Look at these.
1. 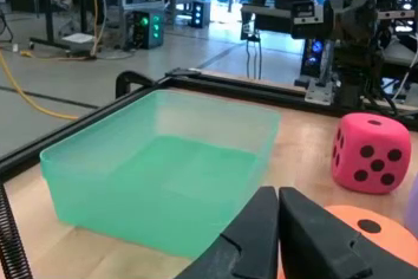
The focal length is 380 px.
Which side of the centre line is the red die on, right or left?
Right.
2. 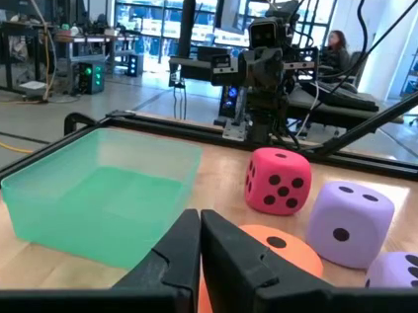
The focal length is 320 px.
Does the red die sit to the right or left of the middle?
Right.
